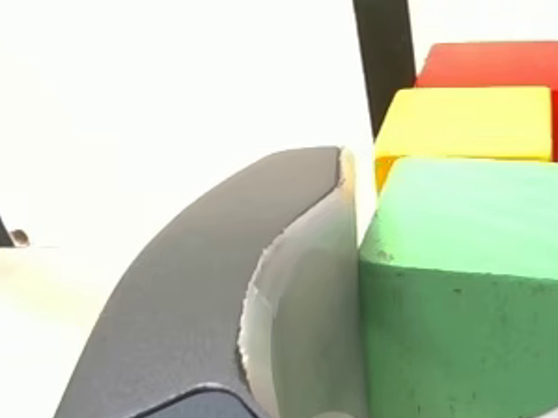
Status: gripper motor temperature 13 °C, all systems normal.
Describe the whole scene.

A green block, a yellow block and a red block sit one behind another on the right side of the view. A dark grey gripper finger with a pale, translucent pad is right beside the green block. The background is mostly bright white, with a dark strip near the top.

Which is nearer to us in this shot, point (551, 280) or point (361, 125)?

point (551, 280)

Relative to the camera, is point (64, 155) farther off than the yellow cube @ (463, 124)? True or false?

true

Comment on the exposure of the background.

The background is overexposed and mostly washed out to white.

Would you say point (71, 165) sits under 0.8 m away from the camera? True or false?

true

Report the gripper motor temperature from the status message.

13 °C

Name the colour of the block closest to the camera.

The closest block is green.

